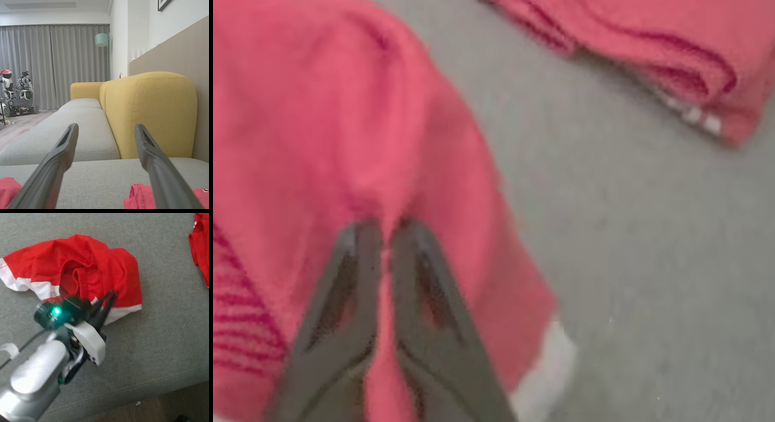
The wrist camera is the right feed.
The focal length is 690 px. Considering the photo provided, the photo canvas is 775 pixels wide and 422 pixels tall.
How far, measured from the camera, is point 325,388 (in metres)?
0.072

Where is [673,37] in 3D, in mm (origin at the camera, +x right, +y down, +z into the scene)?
(71, -70, 289)

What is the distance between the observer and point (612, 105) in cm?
29.0

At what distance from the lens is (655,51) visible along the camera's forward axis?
28.7 cm

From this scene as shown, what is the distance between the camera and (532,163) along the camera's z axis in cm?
24.3

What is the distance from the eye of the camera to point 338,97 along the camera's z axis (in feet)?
0.389

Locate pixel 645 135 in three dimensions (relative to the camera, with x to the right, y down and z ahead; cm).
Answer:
(5.8, -3.0, 28.3)

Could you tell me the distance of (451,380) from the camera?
7.5 cm

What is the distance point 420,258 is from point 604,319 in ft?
0.413

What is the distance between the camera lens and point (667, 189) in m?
0.265

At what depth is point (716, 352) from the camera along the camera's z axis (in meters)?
0.222

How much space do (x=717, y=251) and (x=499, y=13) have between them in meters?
0.136

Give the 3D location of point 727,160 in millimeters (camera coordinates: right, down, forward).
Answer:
(93, -21, 297)

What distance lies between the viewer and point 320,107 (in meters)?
0.119
